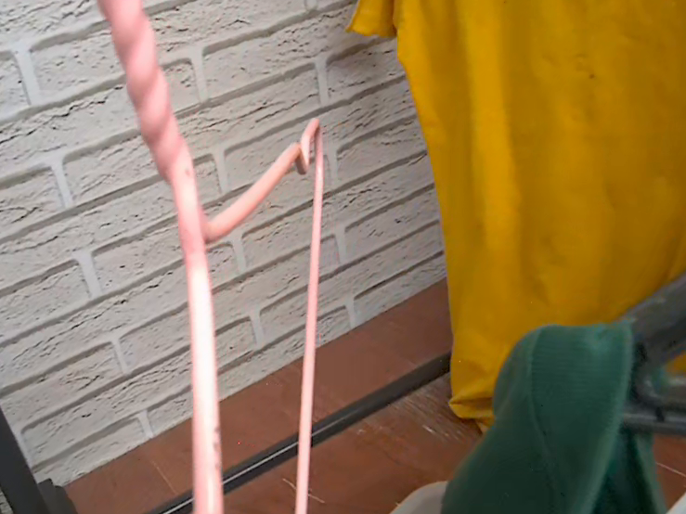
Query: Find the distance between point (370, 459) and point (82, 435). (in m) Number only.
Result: 0.321
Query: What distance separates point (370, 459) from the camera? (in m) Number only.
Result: 0.606
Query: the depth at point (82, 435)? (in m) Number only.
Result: 0.645
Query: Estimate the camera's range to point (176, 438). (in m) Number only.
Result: 0.664
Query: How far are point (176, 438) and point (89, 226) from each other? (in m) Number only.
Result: 0.238
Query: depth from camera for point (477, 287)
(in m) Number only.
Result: 0.598
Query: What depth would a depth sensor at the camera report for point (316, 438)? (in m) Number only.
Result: 0.610
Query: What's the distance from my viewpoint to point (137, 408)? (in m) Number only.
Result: 0.683
